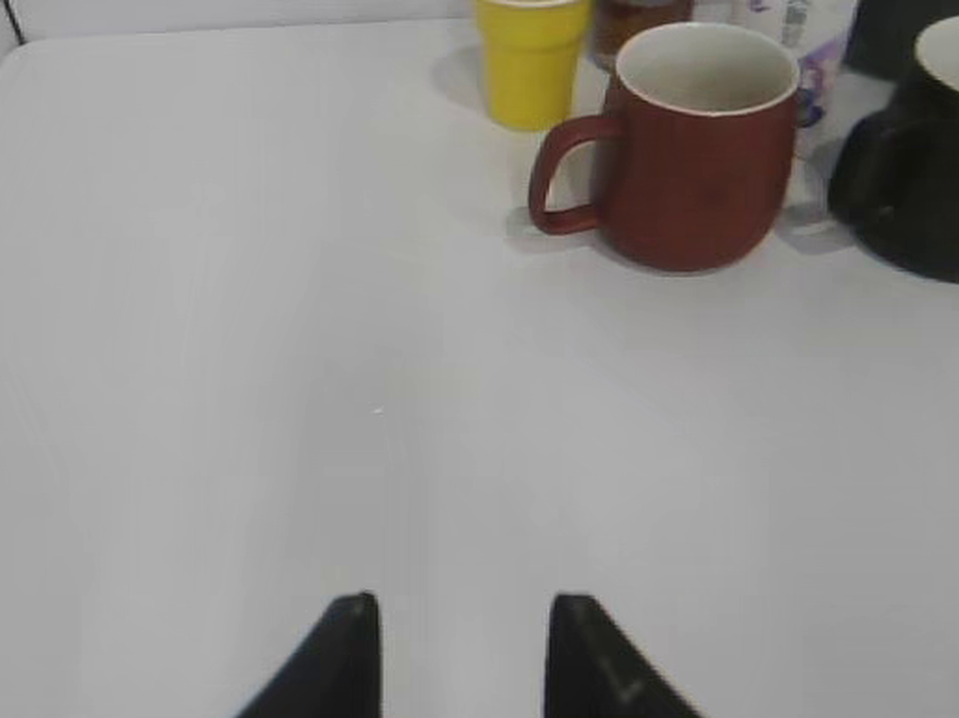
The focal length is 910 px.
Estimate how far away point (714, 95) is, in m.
0.420
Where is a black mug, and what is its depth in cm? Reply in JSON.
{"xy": [933, 177], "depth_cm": 38.9}
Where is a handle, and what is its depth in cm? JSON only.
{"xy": [876, 159], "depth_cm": 38.8}
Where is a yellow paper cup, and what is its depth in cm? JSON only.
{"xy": [533, 38], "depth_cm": 46.6}
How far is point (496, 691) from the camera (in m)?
0.292
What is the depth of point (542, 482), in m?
0.347
